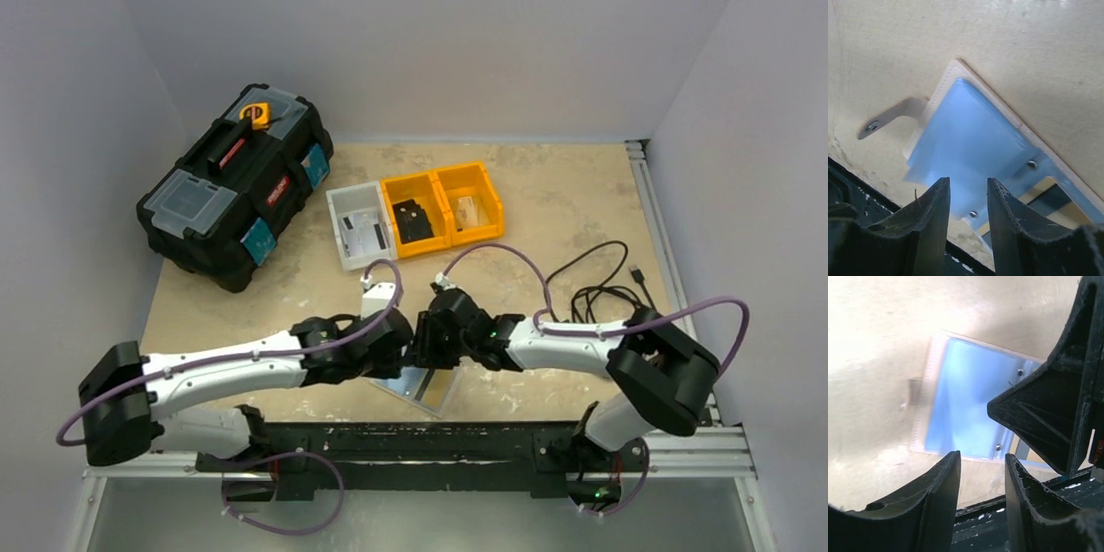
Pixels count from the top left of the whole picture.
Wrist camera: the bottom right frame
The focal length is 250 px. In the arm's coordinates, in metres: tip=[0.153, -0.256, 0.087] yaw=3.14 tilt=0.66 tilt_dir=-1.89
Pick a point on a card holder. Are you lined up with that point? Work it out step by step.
Card holder: pixel (969, 406)
Where the gripper would land if lowered vertically: (964, 425)
Error right in the image ≈ 0.004 m
Error up in the image ≈ 0.017 m
Image right, in the arm's axes = (cos(yaw), sin(yaw)) = (cos(3.14), sin(3.14)) = (-1.000, 0.002)
Image up, in the arm's axes = (-sin(yaw), cos(yaw)) = (-0.002, -1.000)
Move = error right × image right + error up × image up = 0.004 × (-1.000, 0.002) + 0.017 × (-0.002, -1.000) = (-0.004, -0.017) m
New position = tip + move = (0.153, -0.256) + (-0.004, -0.017) = (0.149, -0.273) m
Distance to move = √((-0.004)² + (-0.017)²) = 0.017 m
Lined up (within 0.02 m)? 0.017 < 0.02, so yes
